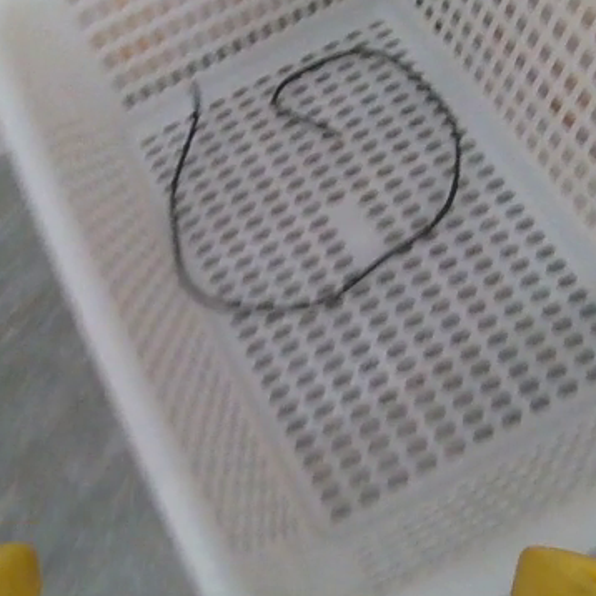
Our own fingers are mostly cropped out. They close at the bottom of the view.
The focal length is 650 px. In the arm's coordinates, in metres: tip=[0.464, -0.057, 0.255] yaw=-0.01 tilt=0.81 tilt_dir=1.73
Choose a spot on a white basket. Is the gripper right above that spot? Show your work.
White basket: at (538, 380)
Spot straight below the gripper: (355, 569)
Offset right in the image ≈ 0.090 m
Offset up in the image ≈ 0.087 m
Image right, in the arm's axes = (cos(yaw), sin(yaw)) = (cos(-0.01), sin(-0.01)) = (1.000, -0.010)
Image up, in the arm's axes = (-sin(yaw), cos(yaw)) = (0.010, 1.000)
Move = offset right * image right + offset up * image up = 0.090 * (1.000, -0.010) + 0.087 * (0.010, 1.000) = (0.091, 0.086) m
New position = tip + move = (0.464, -0.057) + (0.091, 0.086) = (0.555, 0.029) m
Distance to move = sqrt(0.091^2 + 0.086^2) = 0.125 m
Lined up (within 0.02 m)? 0.125 >= 0.02, so no
